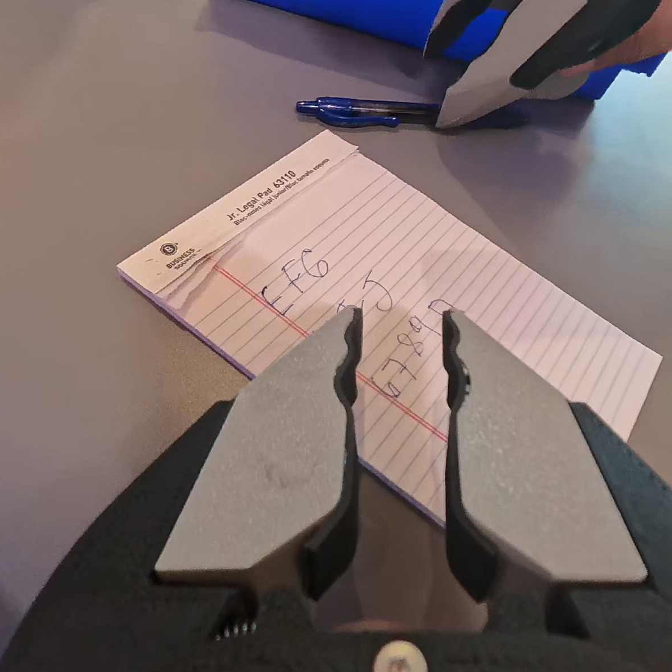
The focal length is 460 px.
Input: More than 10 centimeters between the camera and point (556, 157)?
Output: Yes.
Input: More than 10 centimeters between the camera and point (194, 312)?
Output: Yes.
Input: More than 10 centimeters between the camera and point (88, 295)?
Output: Yes.
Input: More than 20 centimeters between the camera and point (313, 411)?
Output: No.
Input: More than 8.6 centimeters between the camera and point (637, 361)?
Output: Yes.
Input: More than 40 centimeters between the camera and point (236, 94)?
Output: No.
